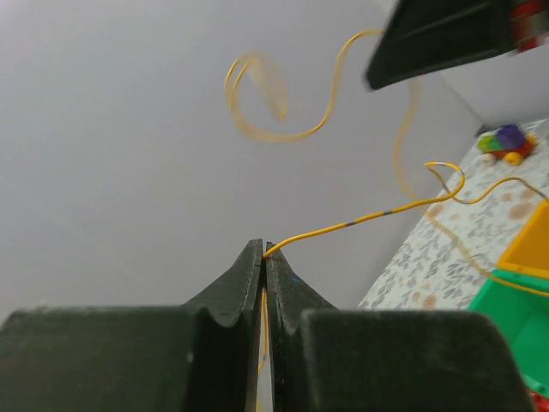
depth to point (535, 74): 67 centimetres.
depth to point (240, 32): 72 centimetres.
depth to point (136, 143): 68 centimetres.
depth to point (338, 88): 78 centimetres.
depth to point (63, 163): 65 centimetres.
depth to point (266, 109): 74 centimetres.
